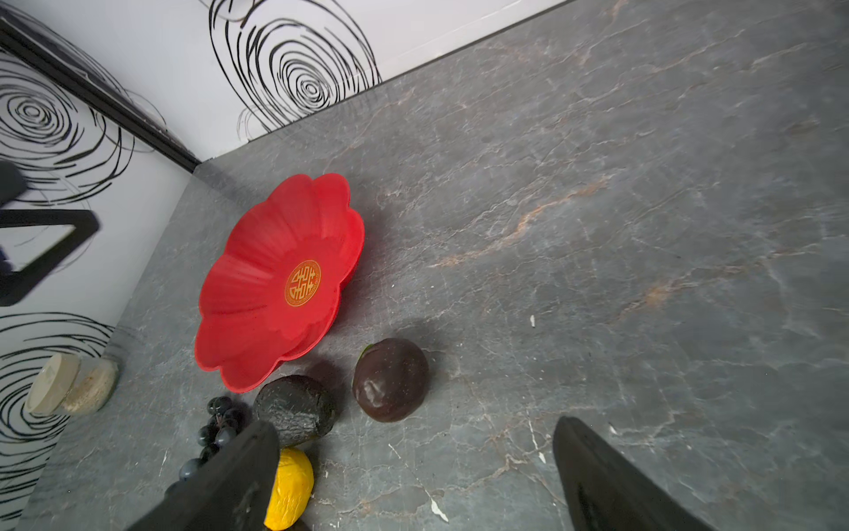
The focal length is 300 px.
From the middle of the image, which direction, left or right, should a sideways sweep go so that it reaches the border having never met the fruit bowl located at 278,277? right
Assuming grippers parked at each side edge of the image and the closer one picks things up, will the right gripper pick up the fruit bowl located at 278,277? no
